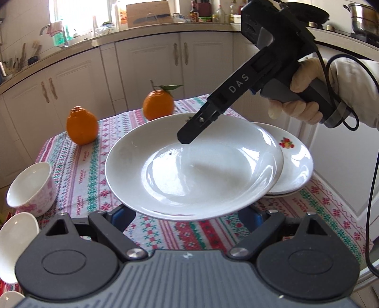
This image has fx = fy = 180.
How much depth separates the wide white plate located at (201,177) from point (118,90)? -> 77.5 cm
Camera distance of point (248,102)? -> 111.1 cm
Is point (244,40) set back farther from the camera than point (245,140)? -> yes
